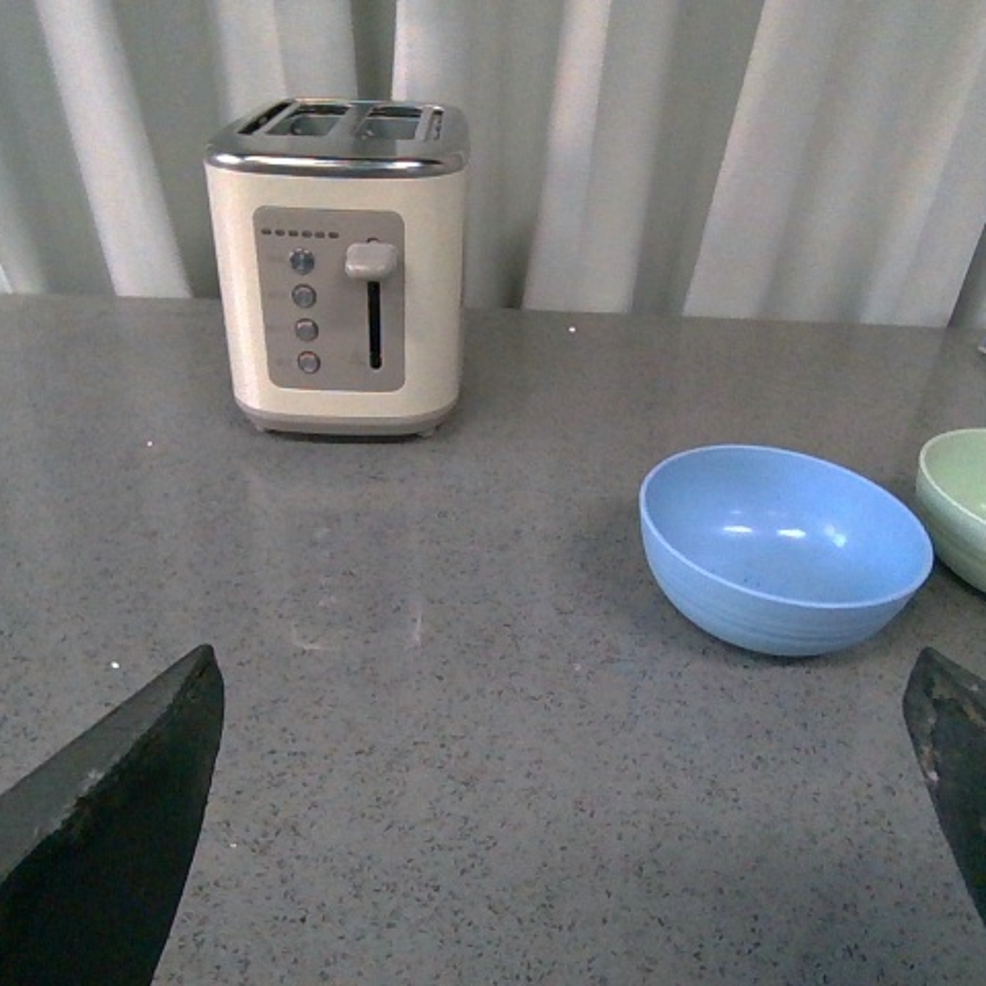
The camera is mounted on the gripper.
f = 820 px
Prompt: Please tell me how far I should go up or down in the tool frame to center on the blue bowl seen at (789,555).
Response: 17.0cm down

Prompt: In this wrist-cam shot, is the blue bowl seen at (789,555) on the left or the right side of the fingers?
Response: right

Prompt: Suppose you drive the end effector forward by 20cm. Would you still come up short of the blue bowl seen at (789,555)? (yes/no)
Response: yes

